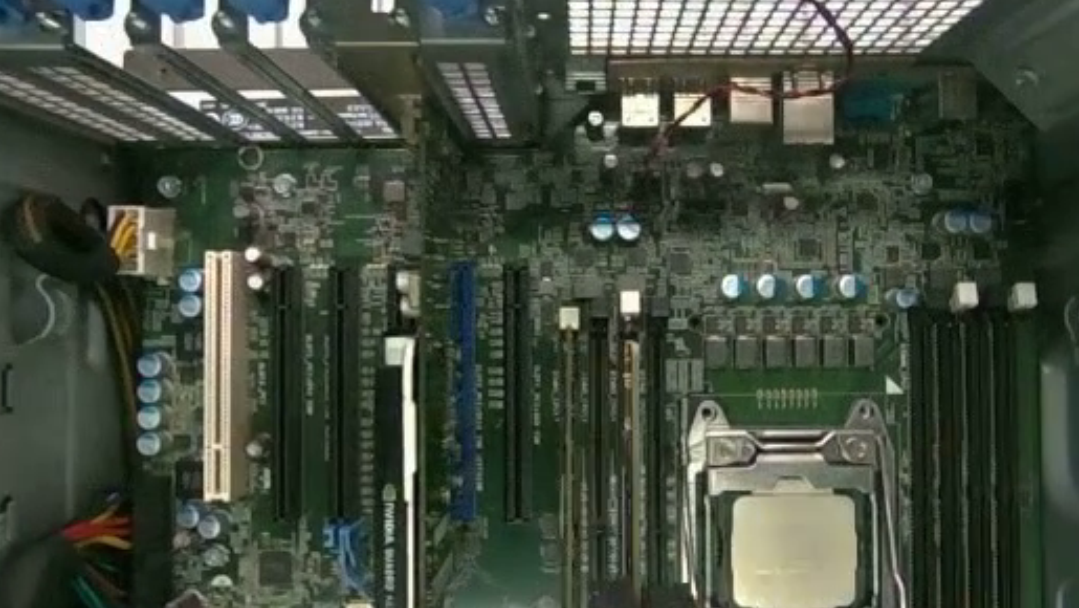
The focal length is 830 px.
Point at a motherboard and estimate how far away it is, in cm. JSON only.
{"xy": [717, 361], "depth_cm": 29.2}
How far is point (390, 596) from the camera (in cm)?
22.4
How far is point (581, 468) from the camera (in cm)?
29.3
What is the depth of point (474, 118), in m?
0.258
